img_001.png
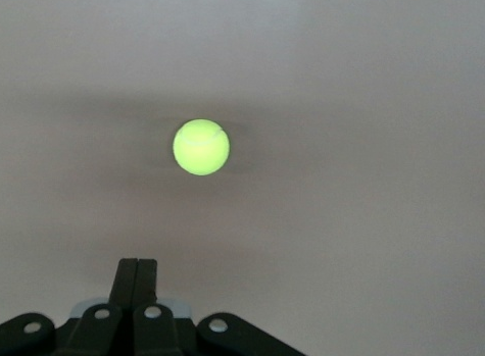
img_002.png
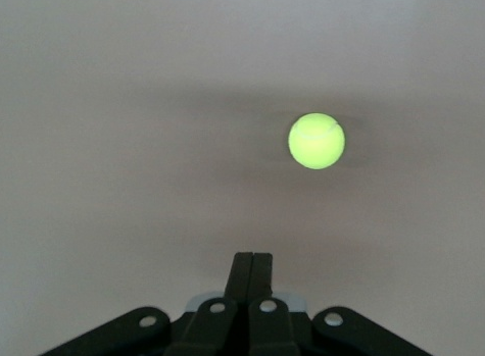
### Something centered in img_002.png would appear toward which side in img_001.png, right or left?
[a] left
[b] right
a

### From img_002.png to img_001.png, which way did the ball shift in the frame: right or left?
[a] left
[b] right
a

